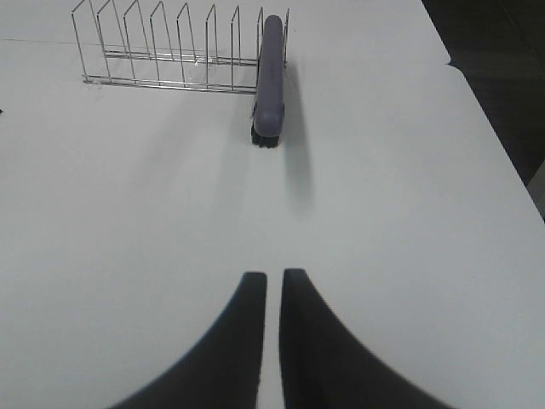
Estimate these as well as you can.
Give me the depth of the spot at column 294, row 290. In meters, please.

around 0.102 m

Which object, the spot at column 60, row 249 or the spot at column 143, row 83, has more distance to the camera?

the spot at column 143, row 83

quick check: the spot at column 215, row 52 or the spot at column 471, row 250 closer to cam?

the spot at column 471, row 250

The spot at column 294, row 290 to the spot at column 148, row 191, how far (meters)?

around 0.417 m

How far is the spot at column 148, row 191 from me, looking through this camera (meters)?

around 0.491 m

